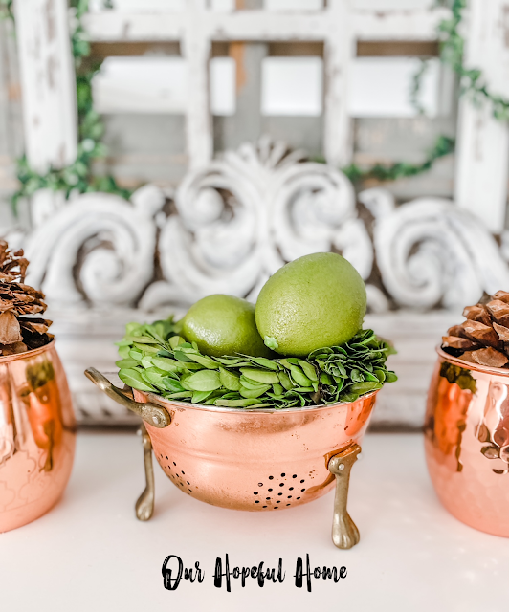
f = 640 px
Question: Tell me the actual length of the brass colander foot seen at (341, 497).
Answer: ~0.052 m

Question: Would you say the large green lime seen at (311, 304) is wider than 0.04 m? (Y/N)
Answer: Y

